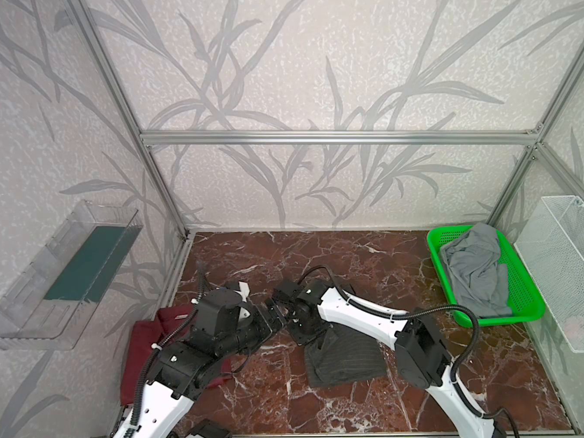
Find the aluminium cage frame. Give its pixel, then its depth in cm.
(145, 140), 96.3 cm
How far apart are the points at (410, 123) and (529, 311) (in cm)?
67.3
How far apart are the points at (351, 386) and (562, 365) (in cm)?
61.1
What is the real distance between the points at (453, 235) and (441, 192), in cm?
16.3
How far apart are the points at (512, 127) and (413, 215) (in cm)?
42.7
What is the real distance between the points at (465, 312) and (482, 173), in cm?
74.8
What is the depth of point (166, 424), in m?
0.448
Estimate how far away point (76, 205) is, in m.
0.763
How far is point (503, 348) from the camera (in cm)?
94.6
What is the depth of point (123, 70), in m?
0.838
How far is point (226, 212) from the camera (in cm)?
123.0
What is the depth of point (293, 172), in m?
1.098
